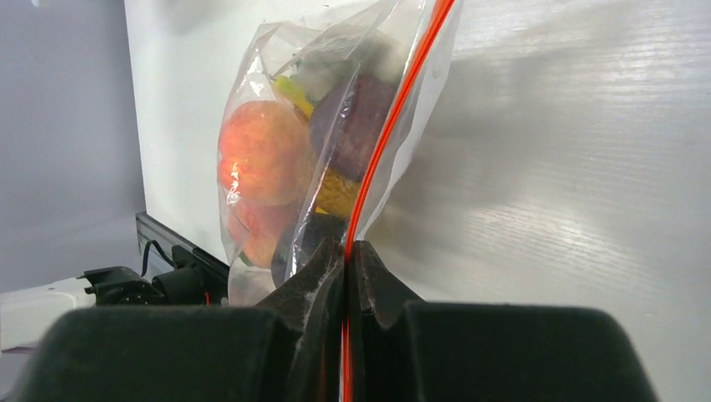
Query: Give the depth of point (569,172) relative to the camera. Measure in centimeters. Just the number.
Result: 19.9
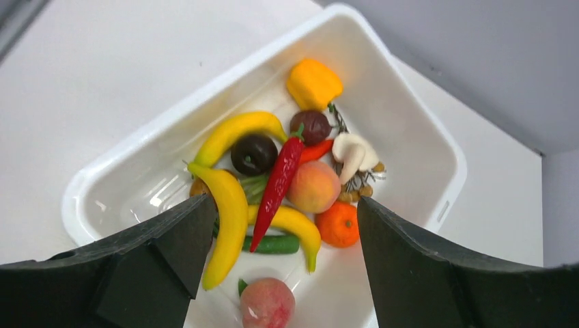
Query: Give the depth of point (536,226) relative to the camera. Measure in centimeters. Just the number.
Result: 75.2
